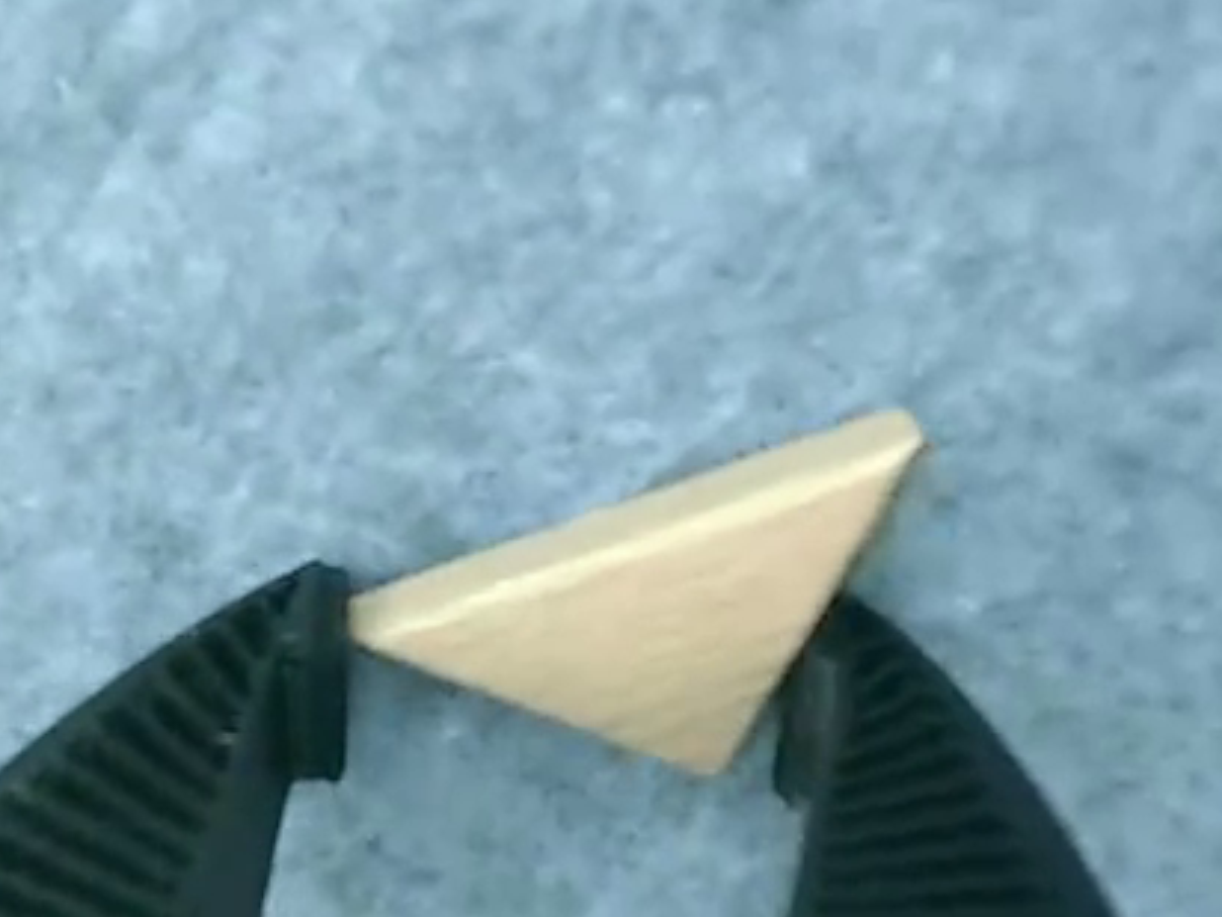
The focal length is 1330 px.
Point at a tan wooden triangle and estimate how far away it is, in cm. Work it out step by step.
Location: (642, 621)
Opposite edges: (626, 503), (719, 766)
Size in the image = √((719 − 626)² + (766 − 503)²) = 279 px
True size ≈ 2.4 cm
Distance = focal length × true size / size in the image = 1330 × 2.4 / 279 = 11.4 cm
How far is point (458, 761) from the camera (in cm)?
12.4
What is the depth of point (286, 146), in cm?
10.6
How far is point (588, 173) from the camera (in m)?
0.104
